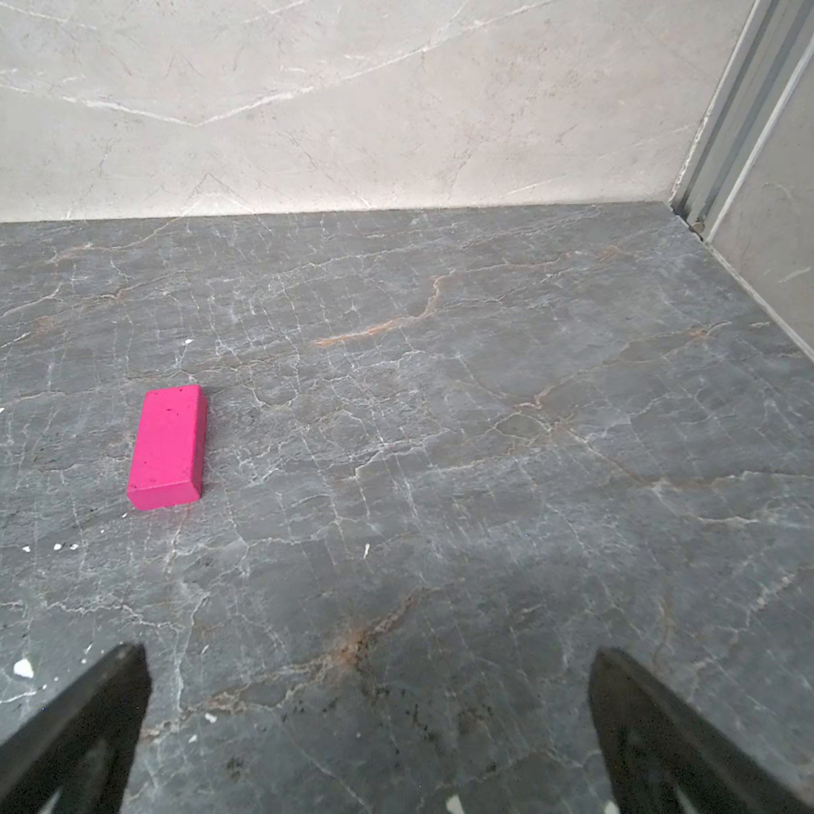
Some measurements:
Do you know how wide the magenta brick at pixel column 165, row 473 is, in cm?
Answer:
The magenta brick at pixel column 165, row 473 measures 3.2 cm across.
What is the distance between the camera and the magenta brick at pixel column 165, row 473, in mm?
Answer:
From the viewpoint of this photo, the magenta brick at pixel column 165, row 473 is 206 mm away.
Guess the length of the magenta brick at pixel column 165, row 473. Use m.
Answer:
In the real world, the longest dimension of the magenta brick at pixel column 165, row 473 is about 0.059 m.
